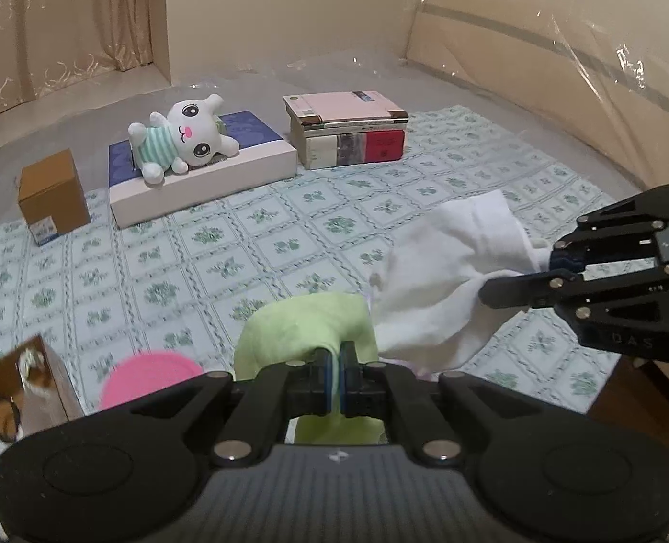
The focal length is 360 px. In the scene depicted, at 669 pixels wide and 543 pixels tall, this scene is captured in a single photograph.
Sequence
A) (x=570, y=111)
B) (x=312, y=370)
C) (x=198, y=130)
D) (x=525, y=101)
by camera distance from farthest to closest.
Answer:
(x=525, y=101)
(x=570, y=111)
(x=198, y=130)
(x=312, y=370)

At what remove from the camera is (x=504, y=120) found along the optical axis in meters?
1.103

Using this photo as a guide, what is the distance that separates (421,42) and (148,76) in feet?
4.587

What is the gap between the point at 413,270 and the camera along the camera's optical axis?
0.218 meters

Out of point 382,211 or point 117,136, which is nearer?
point 382,211

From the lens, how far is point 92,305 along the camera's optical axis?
42.5cm

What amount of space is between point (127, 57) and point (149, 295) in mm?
1809

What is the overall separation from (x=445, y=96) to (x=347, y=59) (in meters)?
0.558

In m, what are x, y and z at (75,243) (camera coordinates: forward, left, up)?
(0.511, 0.458, 0.045)

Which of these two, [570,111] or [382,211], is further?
[570,111]

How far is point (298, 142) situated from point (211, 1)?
35.77 inches

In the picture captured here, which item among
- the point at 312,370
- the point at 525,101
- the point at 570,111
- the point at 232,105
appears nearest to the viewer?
the point at 312,370

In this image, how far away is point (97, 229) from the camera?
53.9 cm

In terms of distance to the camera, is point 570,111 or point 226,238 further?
point 570,111

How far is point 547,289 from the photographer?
159 millimetres

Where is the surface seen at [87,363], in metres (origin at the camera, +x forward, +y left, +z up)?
(0.361, 0.311, -0.118)

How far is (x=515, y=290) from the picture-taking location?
0.578ft

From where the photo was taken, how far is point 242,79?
117.7 cm

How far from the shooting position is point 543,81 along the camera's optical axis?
3.675 feet

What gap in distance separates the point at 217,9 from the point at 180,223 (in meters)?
1.079

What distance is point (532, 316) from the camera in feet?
1.527

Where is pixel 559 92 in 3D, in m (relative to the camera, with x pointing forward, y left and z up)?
(1.081, -0.897, 0.705)

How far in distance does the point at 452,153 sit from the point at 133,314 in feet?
2.538
